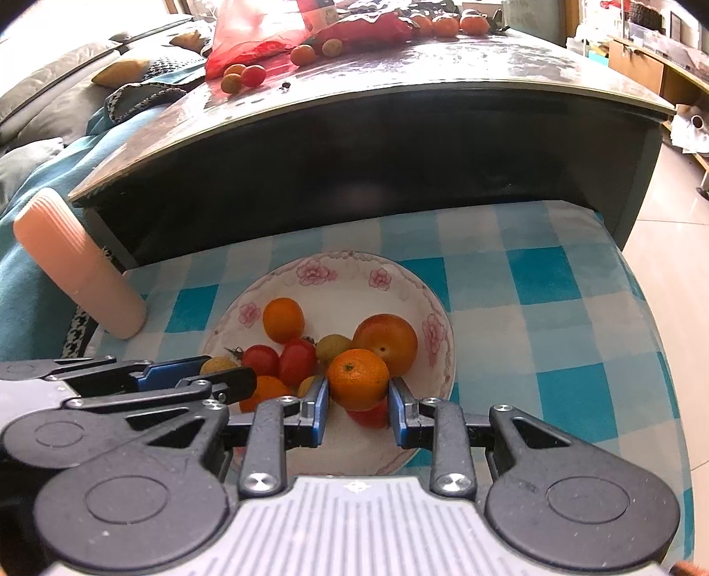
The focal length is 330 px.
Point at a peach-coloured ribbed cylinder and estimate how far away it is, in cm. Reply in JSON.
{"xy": [75, 265], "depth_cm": 21.9}
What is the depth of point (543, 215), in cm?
26.9
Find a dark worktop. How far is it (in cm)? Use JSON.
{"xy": [399, 66], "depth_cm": 23.0}
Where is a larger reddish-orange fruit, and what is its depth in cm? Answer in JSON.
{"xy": [385, 339], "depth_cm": 19.4}
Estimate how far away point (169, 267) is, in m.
0.362
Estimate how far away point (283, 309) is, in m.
0.239
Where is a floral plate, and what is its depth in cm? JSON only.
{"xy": [346, 270], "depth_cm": 26.2}
